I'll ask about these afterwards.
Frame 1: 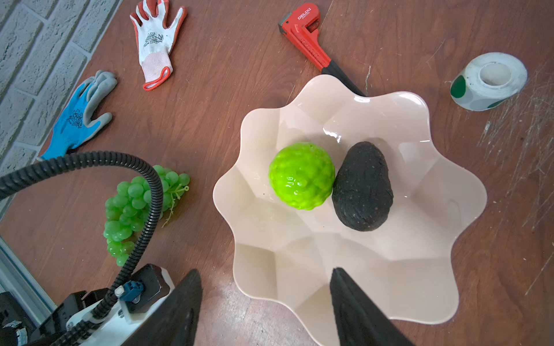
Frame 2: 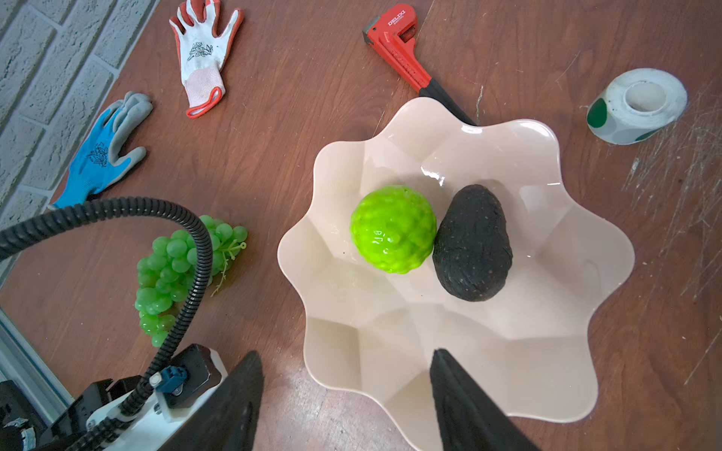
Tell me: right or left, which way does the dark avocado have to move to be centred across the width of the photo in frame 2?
left

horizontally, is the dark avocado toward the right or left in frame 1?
right

